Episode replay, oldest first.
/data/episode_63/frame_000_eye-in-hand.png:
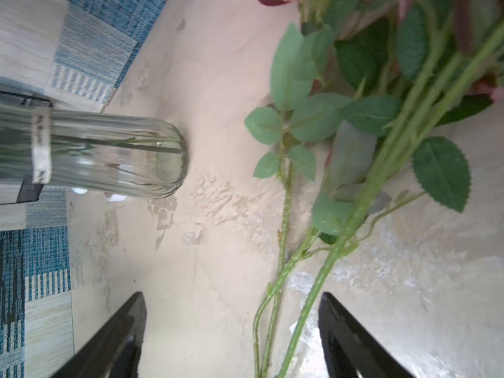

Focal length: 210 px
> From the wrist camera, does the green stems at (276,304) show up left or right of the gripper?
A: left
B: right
B: right
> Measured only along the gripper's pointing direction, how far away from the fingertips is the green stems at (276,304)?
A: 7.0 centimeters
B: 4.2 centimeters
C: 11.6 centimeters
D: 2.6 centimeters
A: 7.0 centimeters
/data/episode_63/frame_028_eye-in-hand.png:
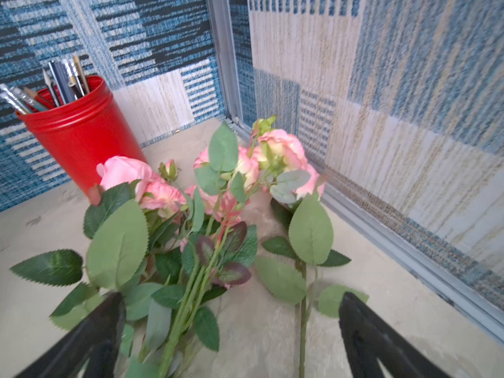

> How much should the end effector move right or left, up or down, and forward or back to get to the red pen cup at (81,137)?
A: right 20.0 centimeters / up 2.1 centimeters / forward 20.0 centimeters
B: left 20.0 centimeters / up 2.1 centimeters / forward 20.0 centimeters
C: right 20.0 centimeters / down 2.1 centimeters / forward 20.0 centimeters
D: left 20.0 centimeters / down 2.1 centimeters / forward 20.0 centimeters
B: left 20.0 centimeters / up 2.1 centimeters / forward 20.0 centimeters
